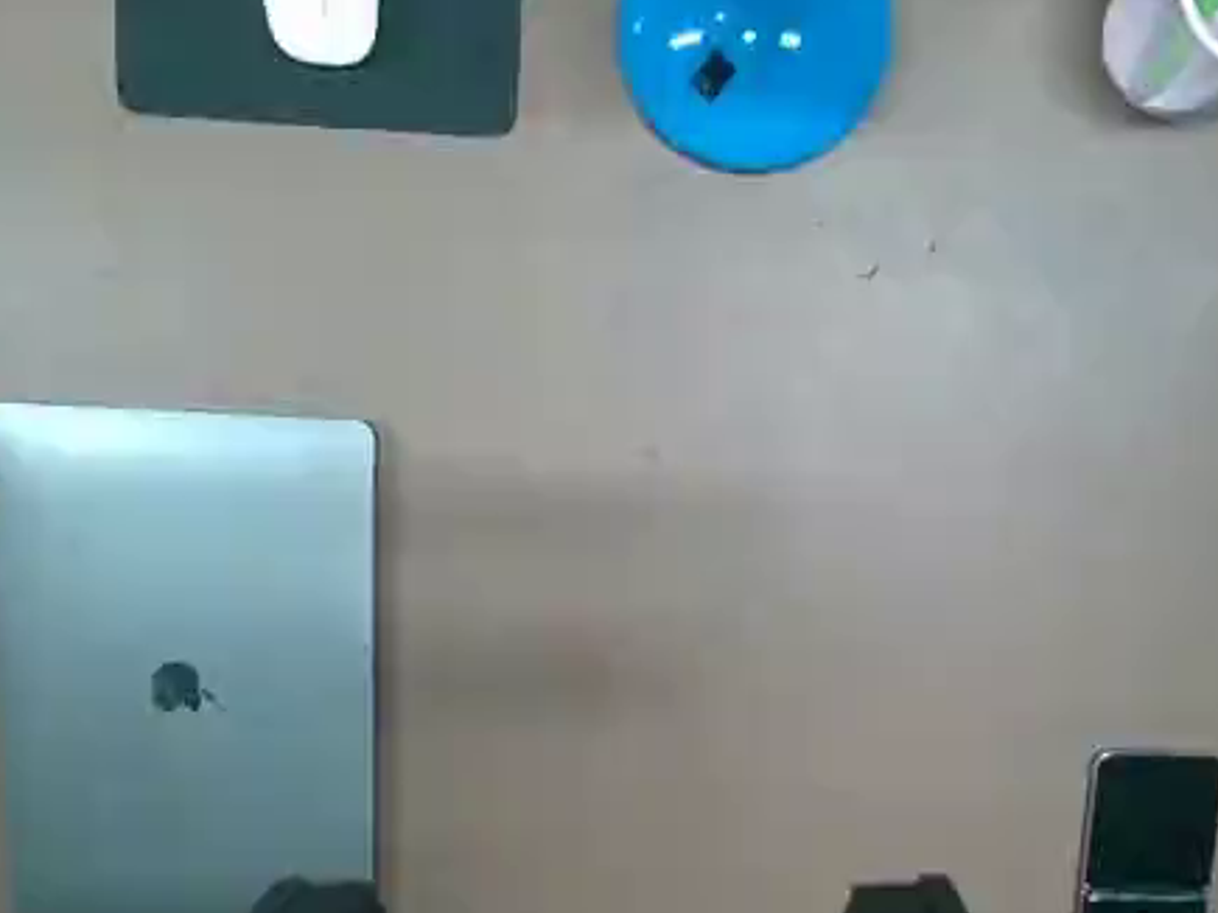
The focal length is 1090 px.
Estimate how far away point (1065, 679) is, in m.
0.61
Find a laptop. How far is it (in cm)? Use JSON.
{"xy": [183, 555], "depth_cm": 59.5}
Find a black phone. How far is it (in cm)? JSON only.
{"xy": [1155, 805], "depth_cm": 62.1}
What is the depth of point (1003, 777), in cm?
61.8
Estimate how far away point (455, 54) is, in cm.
55.4
